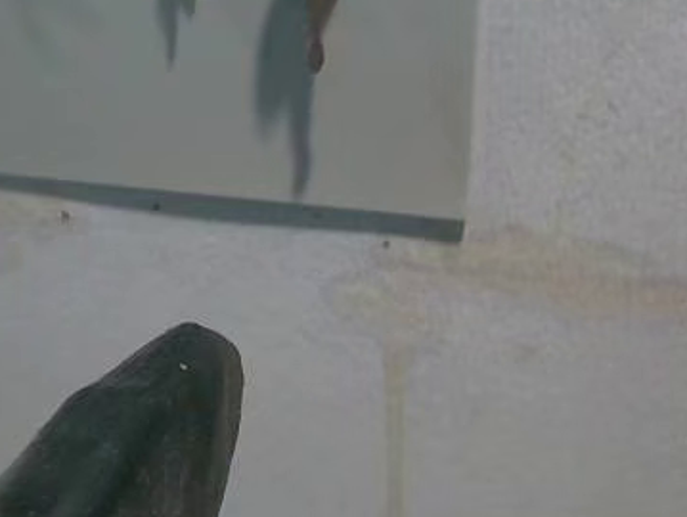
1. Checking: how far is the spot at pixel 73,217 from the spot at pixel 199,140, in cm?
It comes to 8.4 centimetres.
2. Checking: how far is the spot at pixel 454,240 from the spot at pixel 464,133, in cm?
It comes to 4.6 centimetres.
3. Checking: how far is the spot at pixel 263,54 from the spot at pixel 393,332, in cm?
It comes to 13.2 centimetres.
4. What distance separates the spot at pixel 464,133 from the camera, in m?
Its depth is about 0.316 metres.
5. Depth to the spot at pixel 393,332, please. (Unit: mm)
The spot at pixel 393,332 sits about 355 millimetres away.
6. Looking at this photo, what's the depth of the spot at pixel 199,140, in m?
Somewhere near 0.357 metres.
